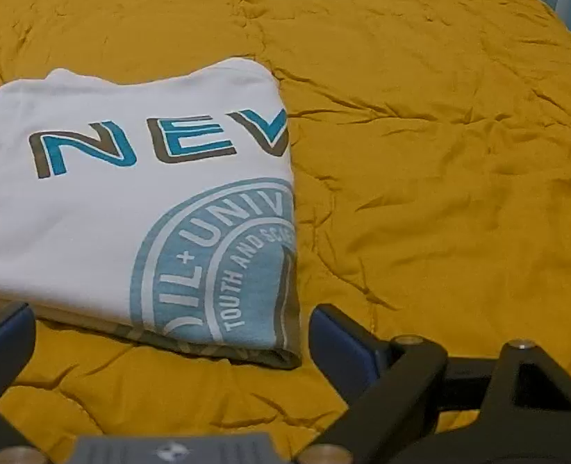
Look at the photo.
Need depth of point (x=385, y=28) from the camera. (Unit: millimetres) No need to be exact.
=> 734 mm
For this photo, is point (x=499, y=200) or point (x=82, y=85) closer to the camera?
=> Point (x=499, y=200)
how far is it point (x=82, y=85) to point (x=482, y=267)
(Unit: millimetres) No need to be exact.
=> 378 mm
